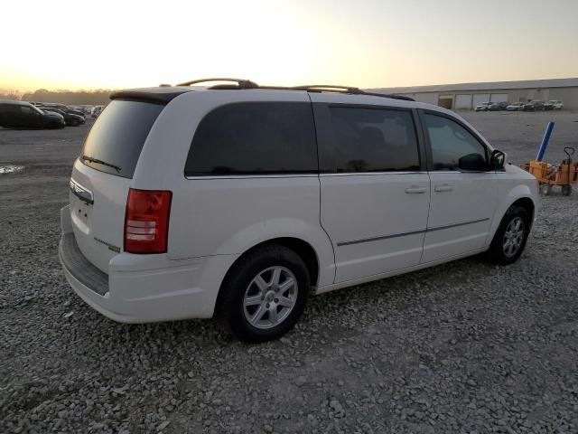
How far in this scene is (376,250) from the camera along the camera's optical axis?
12.0ft

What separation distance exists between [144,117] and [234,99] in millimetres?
598

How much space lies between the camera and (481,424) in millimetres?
2488

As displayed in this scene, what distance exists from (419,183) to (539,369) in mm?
1654

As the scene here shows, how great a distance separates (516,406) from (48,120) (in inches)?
1134

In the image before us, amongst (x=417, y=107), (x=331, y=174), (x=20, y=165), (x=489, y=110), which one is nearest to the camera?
(x=331, y=174)

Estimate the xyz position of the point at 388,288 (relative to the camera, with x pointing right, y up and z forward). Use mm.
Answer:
(968, -697, 4254)

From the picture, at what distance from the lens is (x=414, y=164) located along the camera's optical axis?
12.5 feet

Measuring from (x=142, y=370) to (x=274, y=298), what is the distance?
3.27ft

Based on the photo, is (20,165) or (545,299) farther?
(20,165)

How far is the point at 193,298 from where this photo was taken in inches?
111

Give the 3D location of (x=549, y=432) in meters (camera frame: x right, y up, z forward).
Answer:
(1.46, -1.20, 2.45)

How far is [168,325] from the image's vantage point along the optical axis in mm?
3428

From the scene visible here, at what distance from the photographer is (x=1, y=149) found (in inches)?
631

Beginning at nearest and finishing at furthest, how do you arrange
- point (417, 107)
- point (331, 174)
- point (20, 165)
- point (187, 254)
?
1. point (187, 254)
2. point (331, 174)
3. point (417, 107)
4. point (20, 165)

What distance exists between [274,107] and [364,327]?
6.07ft

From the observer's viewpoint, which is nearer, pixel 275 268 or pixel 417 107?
pixel 275 268

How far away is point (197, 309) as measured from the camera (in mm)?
2848

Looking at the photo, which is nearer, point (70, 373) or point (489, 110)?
point (70, 373)

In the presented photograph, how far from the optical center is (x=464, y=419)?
8.27ft

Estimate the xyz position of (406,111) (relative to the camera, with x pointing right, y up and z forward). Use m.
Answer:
(1.04, 0.93, 3.87)

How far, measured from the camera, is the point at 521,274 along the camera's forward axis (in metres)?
4.73

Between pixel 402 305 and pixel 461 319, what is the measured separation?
503 millimetres
